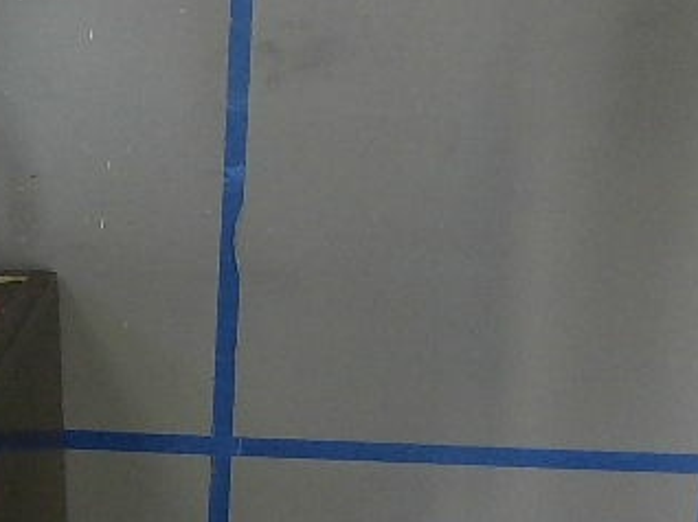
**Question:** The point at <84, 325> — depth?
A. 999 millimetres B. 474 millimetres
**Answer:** B.

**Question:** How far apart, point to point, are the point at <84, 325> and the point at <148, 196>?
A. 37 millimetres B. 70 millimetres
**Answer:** B.

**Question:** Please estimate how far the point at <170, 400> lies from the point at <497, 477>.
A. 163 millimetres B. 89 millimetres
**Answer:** A.

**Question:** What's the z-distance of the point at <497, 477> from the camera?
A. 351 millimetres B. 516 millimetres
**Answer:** B.

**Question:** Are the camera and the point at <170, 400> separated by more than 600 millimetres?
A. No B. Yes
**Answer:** A.

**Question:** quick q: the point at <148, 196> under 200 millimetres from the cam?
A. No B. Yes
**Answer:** A.

